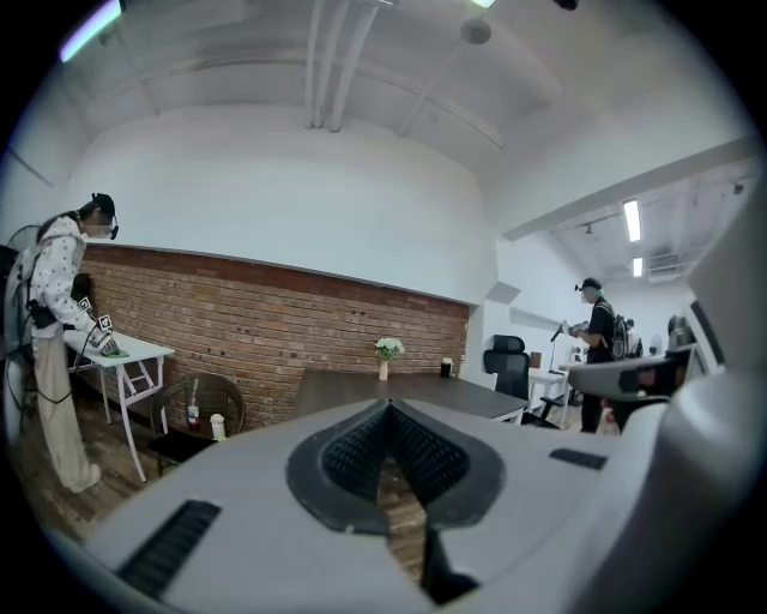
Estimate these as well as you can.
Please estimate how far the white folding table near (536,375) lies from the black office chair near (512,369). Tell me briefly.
Approximately 64.3 cm.

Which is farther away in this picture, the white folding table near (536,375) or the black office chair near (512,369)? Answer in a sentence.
That's the white folding table.

